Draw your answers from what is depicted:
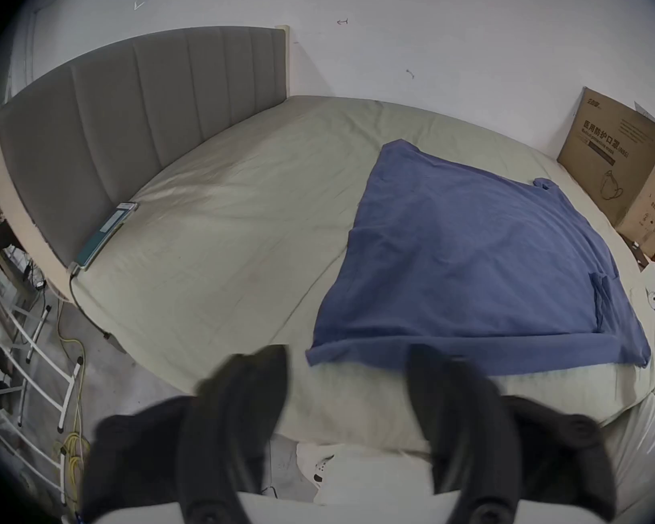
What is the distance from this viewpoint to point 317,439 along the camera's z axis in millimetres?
149

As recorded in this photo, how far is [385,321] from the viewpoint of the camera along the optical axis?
0.687ft

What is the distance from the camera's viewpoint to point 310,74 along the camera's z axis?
2.806 feet

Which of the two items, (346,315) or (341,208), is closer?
(346,315)

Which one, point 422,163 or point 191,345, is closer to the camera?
point 191,345

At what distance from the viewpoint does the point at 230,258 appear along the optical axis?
0.264 meters

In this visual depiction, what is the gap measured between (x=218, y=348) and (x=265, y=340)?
0.049 meters

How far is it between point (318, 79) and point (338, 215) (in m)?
0.987

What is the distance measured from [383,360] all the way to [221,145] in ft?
1.970

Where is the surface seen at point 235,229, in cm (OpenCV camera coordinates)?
(-12.6, -4.4, 29.6)

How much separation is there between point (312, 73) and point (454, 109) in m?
0.704

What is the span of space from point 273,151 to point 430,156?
14.17 inches

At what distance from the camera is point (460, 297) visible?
22.7 cm

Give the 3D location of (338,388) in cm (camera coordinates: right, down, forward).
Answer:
(0.8, 10.8, 17.7)

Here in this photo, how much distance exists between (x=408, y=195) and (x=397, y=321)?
0.227 metres

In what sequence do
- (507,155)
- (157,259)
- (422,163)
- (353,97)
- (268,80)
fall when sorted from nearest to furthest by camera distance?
(157,259)
(422,163)
(507,155)
(268,80)
(353,97)

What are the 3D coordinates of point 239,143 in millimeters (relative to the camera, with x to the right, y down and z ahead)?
(-226, -292, 499)

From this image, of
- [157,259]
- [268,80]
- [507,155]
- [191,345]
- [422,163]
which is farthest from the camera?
[268,80]

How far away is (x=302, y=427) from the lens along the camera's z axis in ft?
0.509

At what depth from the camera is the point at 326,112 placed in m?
0.674

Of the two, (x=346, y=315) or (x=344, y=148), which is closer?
(x=346, y=315)

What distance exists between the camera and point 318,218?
31.0cm

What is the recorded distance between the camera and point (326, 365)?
0.190 metres
